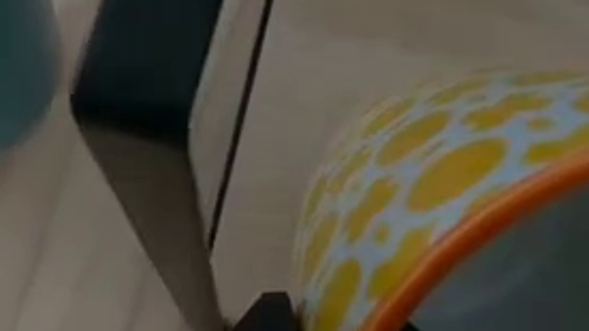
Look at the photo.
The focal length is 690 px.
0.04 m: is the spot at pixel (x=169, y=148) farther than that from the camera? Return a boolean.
true
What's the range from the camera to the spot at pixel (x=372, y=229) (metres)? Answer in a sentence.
From the viewpoint of this photo, the spot at pixel (x=372, y=229) is 0.092 m away.
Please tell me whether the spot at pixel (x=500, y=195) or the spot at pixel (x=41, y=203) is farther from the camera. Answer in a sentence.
Between the spot at pixel (x=500, y=195) and the spot at pixel (x=41, y=203), the more distant from the lens is the spot at pixel (x=41, y=203).
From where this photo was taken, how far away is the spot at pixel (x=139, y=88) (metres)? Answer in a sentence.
The distance from the camera to the spot at pixel (x=139, y=88) comes out to 0.064 m.
